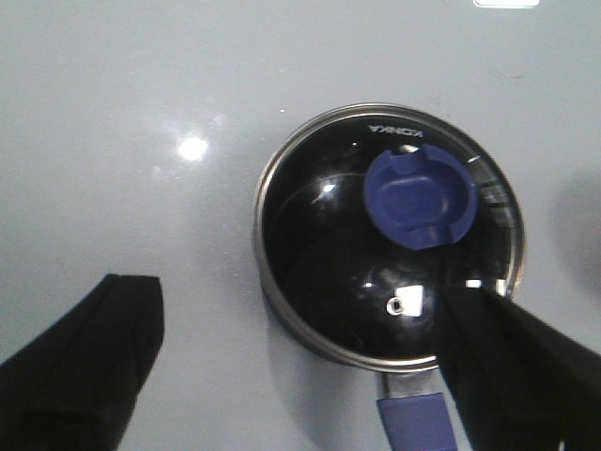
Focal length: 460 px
Tell me the distance between the camera and the spot at (1, 178). [millimeters] No need to be exact. Use a full sentence. The image puts the spot at (1, 178) at a depth of 364 millimetres.
How far apart are the spot at (196, 22) and the spot at (522, 79) in real space, point to point (millimeters)? No need to be exact. Use a full sentence. Measured in 3D, the distance from the spot at (196, 22) to the spot at (522, 79) is 323 millimetres.
what is distance of the spot at (196, 22) to the camera
[millimeters] No need to be exact. Use a full sentence. The camera sees the spot at (196, 22) at a depth of 441 millimetres.
Say how far the spot at (412, 94) is from the spot at (531, 369). [millimeters] No need to be exact. Use a full sentence. The distance from the spot at (412, 94) to the spot at (531, 369) is 388 millimetres.
Find the distance between the spot at (412, 94) and the camera. [millimeters] No need to be exact. Use a full sentence. Measured from the camera, the spot at (412, 94) is 437 millimetres away.
Judging from the image, how far is the spot at (1, 178) from the spot at (453, 237) (millimeters)? No need to be exact. Use a full sentence. A string stretched from the spot at (1, 178) to the spot at (453, 237) would measure 339 millimetres.
Which one is farther, camera-wise: the spot at (453, 237) or the spot at (531, 369)? Use a full sentence. As for the spot at (453, 237) and the spot at (531, 369), the farther away is the spot at (453, 237).
What's the camera's distance to the spot at (522, 79) (millimeters)? No need to be exact. Use a full sentence. The spot at (522, 79) lies at roughly 459 millimetres from the camera.
